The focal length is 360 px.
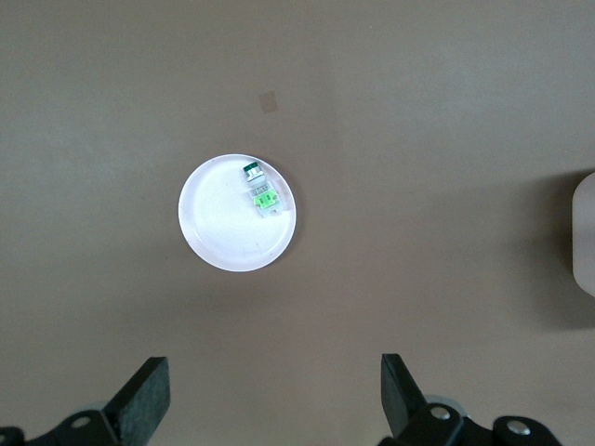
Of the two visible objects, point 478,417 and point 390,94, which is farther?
point 478,417

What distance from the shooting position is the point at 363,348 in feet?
2.00

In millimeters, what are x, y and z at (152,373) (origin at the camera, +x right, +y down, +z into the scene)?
(-55, 55, 134)

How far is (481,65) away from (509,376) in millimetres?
504

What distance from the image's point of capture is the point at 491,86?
52.2 cm

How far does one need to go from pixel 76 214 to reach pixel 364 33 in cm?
53.5

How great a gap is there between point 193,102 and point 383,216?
341 mm

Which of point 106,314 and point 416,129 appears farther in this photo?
point 106,314

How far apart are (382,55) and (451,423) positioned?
0.53m

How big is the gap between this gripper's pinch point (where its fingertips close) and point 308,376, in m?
0.50

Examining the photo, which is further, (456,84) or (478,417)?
(478,417)

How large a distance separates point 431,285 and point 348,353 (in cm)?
18.0

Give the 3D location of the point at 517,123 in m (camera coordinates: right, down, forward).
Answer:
(0.322, -0.154, 0.530)

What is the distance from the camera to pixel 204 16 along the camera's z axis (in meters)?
0.53

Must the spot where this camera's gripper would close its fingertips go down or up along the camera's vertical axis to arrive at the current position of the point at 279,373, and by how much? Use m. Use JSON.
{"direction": "down", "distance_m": 0.192}

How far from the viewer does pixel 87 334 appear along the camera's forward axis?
2.067 ft

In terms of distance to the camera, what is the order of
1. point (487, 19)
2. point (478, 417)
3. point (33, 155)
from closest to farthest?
point (487, 19) → point (33, 155) → point (478, 417)

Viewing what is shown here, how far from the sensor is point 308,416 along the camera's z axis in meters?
0.64

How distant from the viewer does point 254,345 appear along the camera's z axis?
2.024 ft

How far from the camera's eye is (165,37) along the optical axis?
1.748 feet

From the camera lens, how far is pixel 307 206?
1.866 ft

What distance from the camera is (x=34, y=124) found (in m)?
0.57

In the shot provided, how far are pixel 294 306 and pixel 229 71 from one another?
1.257 feet

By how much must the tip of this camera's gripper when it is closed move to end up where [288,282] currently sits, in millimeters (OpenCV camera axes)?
(-9, 28, 429)

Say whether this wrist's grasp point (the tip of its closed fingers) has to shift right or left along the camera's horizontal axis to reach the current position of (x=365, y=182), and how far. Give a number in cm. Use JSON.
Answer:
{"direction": "right", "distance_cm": 11.1}

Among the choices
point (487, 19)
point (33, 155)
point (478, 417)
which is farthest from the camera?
point (478, 417)

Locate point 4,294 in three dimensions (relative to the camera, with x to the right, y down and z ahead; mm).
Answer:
(-517, 117, 624)
